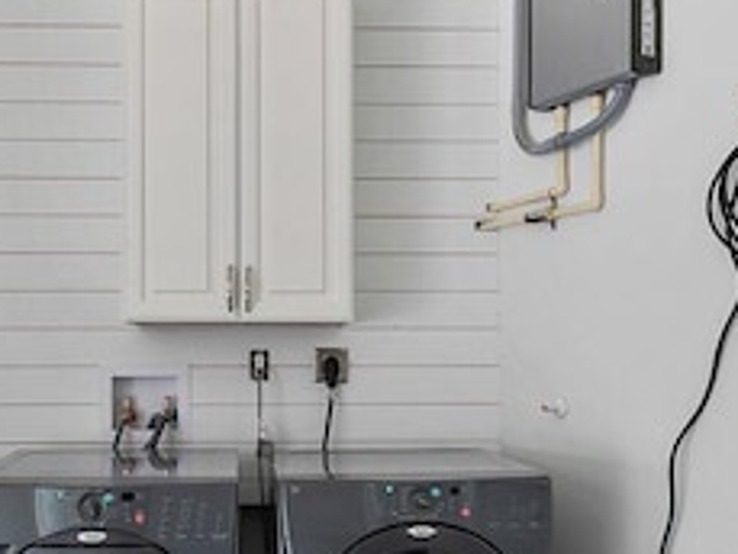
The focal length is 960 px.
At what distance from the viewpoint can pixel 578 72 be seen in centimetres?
276

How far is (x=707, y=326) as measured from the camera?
92.3 inches

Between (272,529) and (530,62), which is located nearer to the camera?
(272,529)

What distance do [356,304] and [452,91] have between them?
76 cm

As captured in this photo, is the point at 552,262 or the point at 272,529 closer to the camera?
the point at 272,529

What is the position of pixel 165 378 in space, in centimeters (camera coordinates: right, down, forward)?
(-65, 33, 298)

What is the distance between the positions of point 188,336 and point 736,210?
1.61 meters

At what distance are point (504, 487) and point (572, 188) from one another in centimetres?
99

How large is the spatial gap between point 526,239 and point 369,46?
2.65 feet

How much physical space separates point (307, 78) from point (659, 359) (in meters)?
1.26

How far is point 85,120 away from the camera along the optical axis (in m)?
3.02

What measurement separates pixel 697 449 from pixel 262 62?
5.21 ft

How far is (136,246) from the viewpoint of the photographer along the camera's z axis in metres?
2.75

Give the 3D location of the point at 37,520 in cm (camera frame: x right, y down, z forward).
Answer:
(-77, 56, 210)

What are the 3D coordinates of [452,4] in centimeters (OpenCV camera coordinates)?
(26, -87, 323)

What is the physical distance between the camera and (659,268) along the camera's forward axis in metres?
2.51

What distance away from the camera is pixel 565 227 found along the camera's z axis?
113 inches

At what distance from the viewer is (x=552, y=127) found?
2.99 metres

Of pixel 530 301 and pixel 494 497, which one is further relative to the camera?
pixel 530 301

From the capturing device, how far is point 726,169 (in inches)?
89.3

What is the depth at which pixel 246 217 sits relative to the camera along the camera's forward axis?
2807 millimetres
